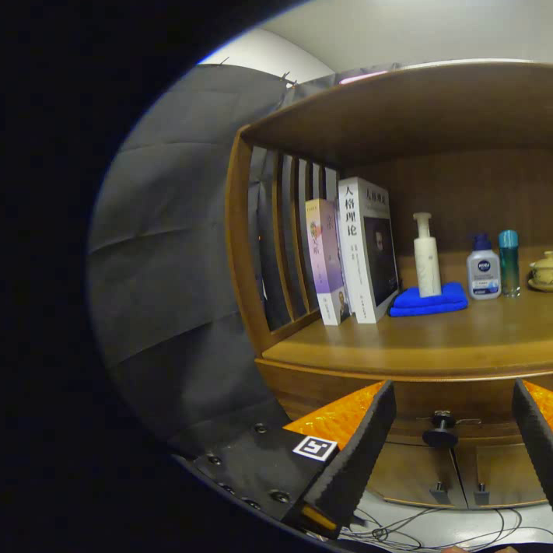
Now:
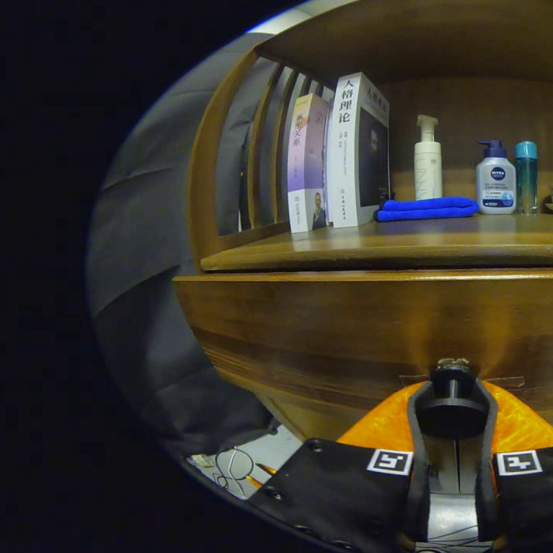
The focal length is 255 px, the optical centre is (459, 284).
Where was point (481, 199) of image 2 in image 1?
[472, 289]
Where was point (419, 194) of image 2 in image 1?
[421, 287]
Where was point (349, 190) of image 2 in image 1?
[366, 295]
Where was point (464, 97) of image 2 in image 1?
[454, 179]
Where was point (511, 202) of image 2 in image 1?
[496, 289]
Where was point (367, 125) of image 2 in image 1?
[371, 230]
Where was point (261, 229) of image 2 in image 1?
[300, 321]
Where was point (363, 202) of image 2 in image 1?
[378, 301]
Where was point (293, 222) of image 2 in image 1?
[325, 318]
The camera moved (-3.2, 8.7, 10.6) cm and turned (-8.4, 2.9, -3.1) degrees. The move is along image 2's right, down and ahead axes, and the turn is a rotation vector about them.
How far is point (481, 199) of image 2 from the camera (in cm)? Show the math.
In image 1: (472, 289)
Lens distortion: too large to triangulate
Depth by eye ~ 36.7 cm
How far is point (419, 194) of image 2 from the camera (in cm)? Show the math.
In image 1: (421, 287)
Lens distortion: too large to triangulate
Depth by eye ~ 36.5 cm
